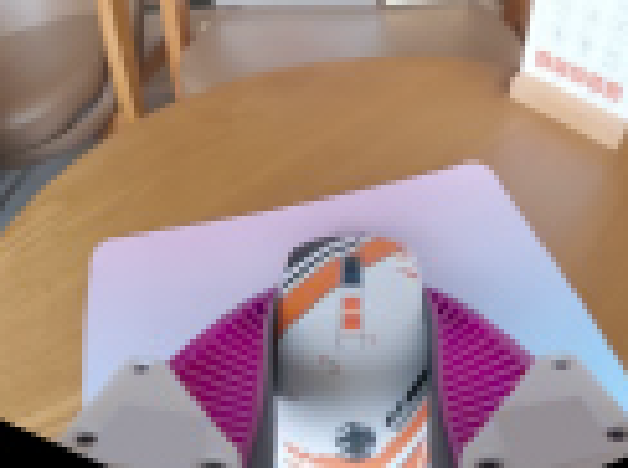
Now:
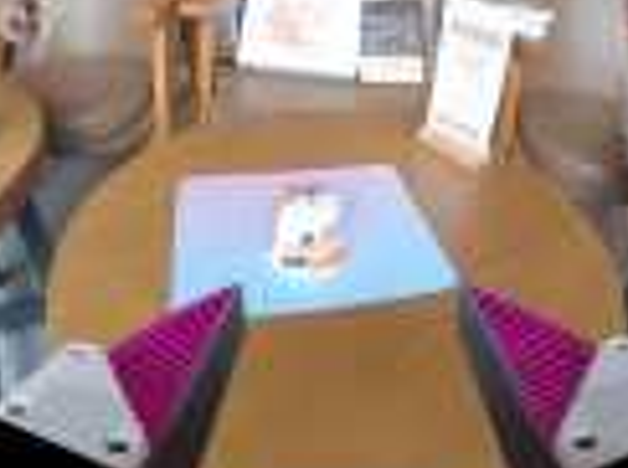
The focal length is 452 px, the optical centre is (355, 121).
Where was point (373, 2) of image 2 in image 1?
out of view
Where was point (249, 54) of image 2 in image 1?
out of view
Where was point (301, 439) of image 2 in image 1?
out of view
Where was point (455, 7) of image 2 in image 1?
out of view
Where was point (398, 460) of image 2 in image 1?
out of view
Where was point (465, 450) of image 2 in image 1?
out of view
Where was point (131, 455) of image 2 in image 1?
on the gripper
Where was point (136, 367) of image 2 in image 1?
on the gripper
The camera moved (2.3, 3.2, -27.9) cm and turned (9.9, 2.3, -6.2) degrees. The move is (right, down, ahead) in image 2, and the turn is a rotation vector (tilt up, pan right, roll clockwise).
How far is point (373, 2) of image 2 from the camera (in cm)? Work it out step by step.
In image 1: out of view, so can't triangulate
Estimated depth ≈ 110.2 cm
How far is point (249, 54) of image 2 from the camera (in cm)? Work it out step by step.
In image 1: out of view, so can't triangulate
Estimated depth ≈ 105.8 cm
